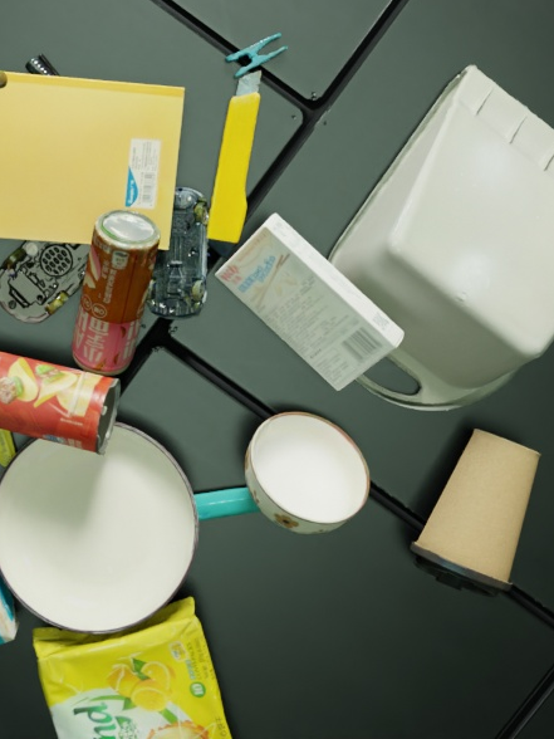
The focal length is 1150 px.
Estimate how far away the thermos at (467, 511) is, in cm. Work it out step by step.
Edges: (507, 438), (453, 584)
Physical size across the line of sight ≈ 14.0 cm
Size in the image = √((507 − 453)² + (584 − 438)²) = 156 px
Distance = focal length × physical size ÷ size in the image = 1150 × 14.0 ÷ 156 = 103.2 cm
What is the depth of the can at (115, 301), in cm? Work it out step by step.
Edges: (131, 210), (96, 373)
Physical size across the line of sight ≈ 14.6 cm
Size in the image = √((131 − 96)² + (373 − 210)²) = 167 px
Distance = focal length × physical size ÷ size in the image = 1150 × 14.6 ÷ 167 = 100.5 cm
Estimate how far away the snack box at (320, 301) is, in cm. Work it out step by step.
Edges: (243, 244), (373, 366)
Physical size across the line of sight ≈ 15.9 cm
Size in the image = √((373 − 243)² + (366 − 244)²) = 178 px
Distance = focal length × physical size ÷ size in the image = 1150 × 15.9 ÷ 178 = 102.7 cm
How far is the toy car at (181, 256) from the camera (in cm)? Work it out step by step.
Edges: (198, 191), (168, 319)
Physical size across the line of sight ≈ 12.0 cm
Size in the image = √((198 − 168)² + (319 − 191)²) = 131 px
Distance = focal length × physical size ÷ size in the image = 1150 × 12.0 ÷ 131 = 105.3 cm
